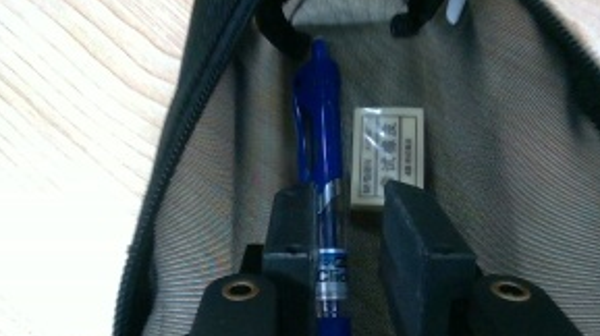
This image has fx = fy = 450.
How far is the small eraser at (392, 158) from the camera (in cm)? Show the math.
True span: about 2.2 cm
Edges: (353, 157), (422, 160)
Apparent span = sqrt((422 - 353)^2 + (160 - 157)^2) = 69 px
Distance = focal length * true span / apparent span = 450 * 2.2 / 69 = 14.3 cm
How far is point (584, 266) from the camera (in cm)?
13.9
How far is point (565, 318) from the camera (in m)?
0.064
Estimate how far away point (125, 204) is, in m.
0.160
